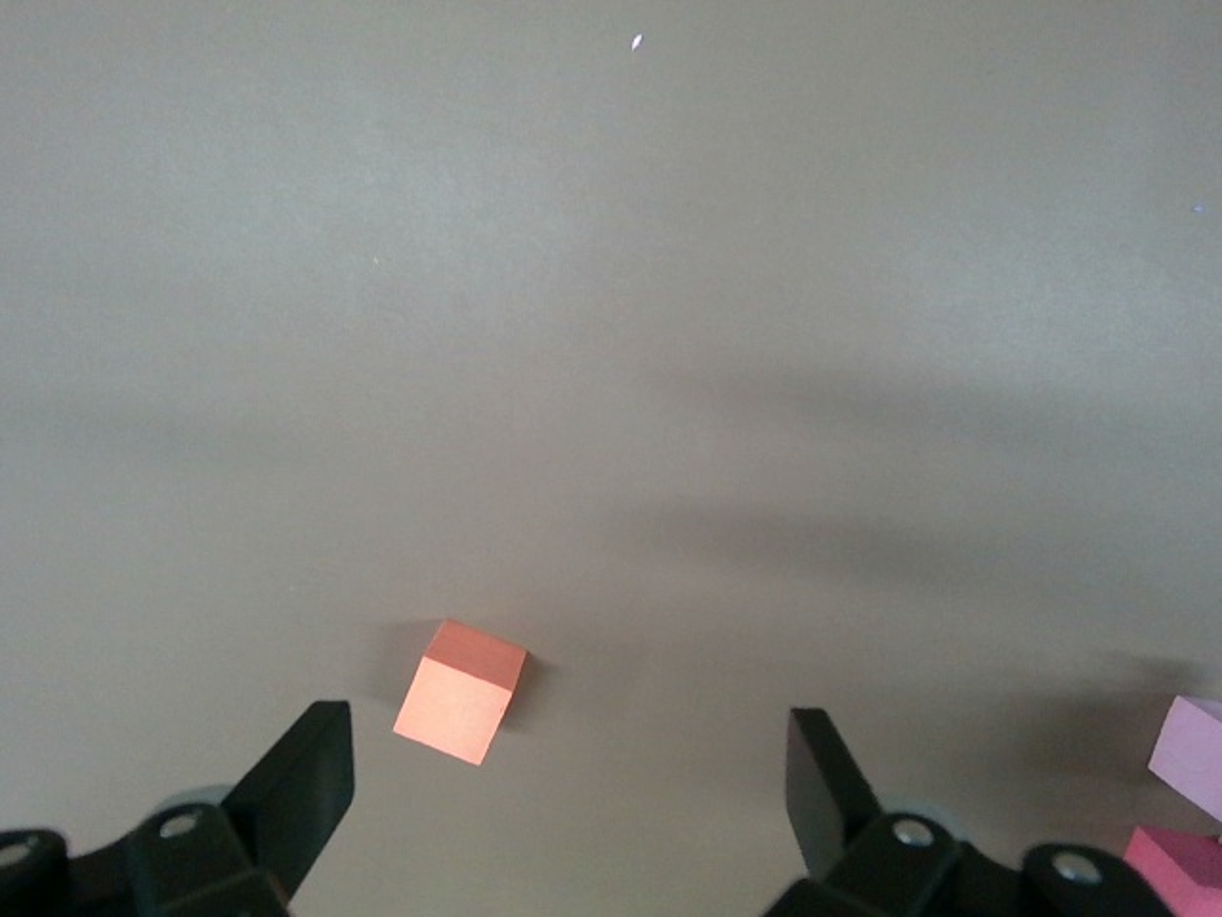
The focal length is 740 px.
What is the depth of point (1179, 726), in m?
0.524
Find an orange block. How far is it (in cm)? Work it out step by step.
Pixel: (464, 682)
Opposite edges: (437, 748), (485, 633)
Size in pixels = √((485 - 437)² + (748 - 633)²) = 125 px
Real size ≈ 8.0 cm
Distance = focal length × real size / size in pixels = 740 × 8.0 / 125 = 47.4 cm
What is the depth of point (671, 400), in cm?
48.6
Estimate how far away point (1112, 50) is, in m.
0.434
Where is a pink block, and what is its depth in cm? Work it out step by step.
Pixel: (1186, 759)
Opposite edges: (1185, 698), (1185, 795)
Size in pixels = 795 - 698 = 97 px
Real size ≈ 6.5 cm
Distance = focal length × real size / size in pixels = 740 × 6.5 / 97 = 49.6 cm
